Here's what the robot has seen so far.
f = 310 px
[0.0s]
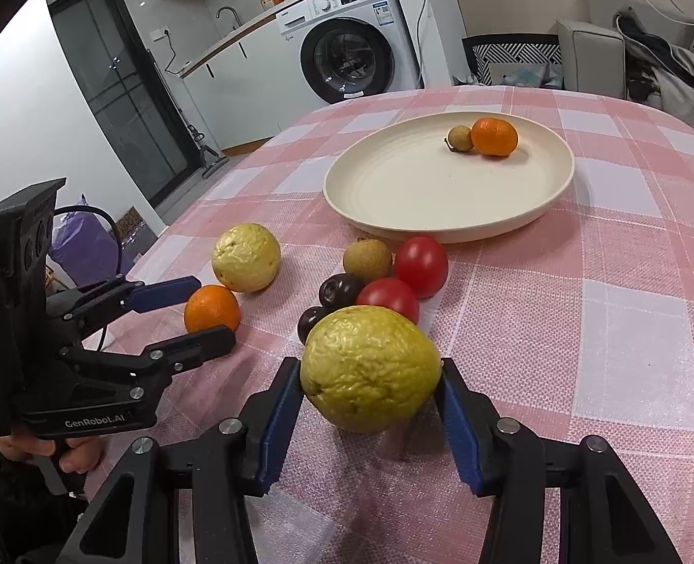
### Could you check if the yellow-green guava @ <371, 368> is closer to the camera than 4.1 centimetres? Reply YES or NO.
NO.

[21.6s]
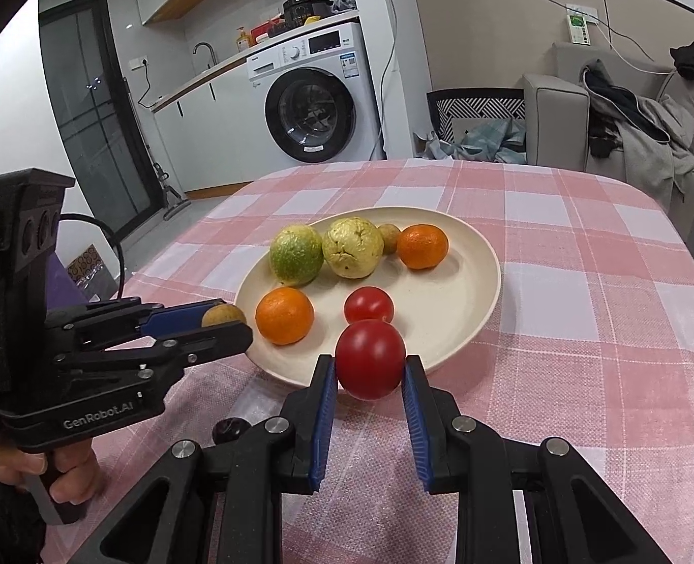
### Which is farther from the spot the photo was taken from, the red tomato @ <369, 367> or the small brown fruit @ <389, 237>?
small brown fruit

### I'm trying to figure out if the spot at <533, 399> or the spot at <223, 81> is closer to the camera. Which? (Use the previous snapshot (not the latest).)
spot at <533, 399>

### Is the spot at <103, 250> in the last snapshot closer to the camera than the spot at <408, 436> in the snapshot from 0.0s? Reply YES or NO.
NO.

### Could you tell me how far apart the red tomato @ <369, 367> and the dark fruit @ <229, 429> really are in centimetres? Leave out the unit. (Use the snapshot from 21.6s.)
9.7

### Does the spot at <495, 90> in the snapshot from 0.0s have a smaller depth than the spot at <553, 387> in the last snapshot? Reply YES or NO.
NO.

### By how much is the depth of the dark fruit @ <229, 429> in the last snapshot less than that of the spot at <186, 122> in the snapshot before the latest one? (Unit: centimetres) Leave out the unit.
183.1

